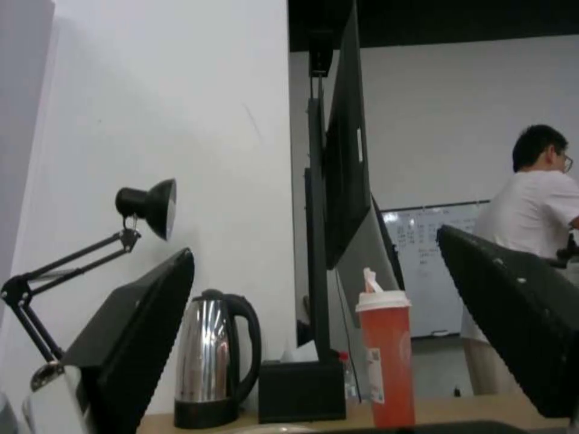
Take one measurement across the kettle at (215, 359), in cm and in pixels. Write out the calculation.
Physical size ≈ 19.5 cm
Edge pixels: (178, 357), (260, 363)
Size in pixels = √((260 − 178)² + (363 − 357)²) = 82 px
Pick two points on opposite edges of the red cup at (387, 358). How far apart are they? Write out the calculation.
Physical size ≈ 6.4 cm
Edge pixels: (367, 359), (410, 358)
Size in pixels = √((410 − 367)² + (359 − 358)²) = 43 px
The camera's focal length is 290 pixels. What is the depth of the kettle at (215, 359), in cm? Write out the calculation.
Depth = focal length × physical size ÷ size in pixels = 290 × 19.5 ÷ 82 = 69.0 cm
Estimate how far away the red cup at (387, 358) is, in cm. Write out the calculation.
Depth = focal length × physical size ÷ size in pixels = 290 × 6.4 ÷ 43 = 43.2 cm
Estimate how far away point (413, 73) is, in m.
3.147
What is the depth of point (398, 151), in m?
2.962
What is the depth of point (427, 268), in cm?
265.0
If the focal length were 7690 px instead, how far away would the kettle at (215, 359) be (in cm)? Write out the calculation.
Depth = focal length × physical size ÷ size in pixels = 7690 × 19.5 ÷ 82 = 1828.7 cm
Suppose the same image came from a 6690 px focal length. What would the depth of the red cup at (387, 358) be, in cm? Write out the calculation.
Depth = focal length × physical size ÷ size in pixels = 6690 × 6.4 ÷ 43 = 995.7 cm
